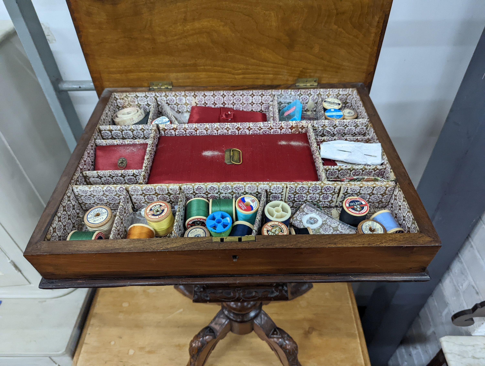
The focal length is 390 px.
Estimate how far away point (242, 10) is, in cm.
45.0
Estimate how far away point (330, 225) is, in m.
0.407
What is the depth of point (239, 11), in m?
0.450
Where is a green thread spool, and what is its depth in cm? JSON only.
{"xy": [85, 235], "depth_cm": 38.6}
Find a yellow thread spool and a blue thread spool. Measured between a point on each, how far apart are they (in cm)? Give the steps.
Yellow thread spool: pixel (159, 217), depth: about 39.4 cm
Blue thread spool: pixel (387, 221), depth: about 38.7 cm
Difference in the image plane: about 22.6 cm
Depth difference = 39.4 - 38.7 = 0.7 cm
Distance = sqrt(difference in the image plane^2 + depth difference^2) = sqrt(22.6^2 + 0.7^2) = 22.6 cm
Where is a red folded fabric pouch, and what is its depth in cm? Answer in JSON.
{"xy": [215, 167], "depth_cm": 45.0}
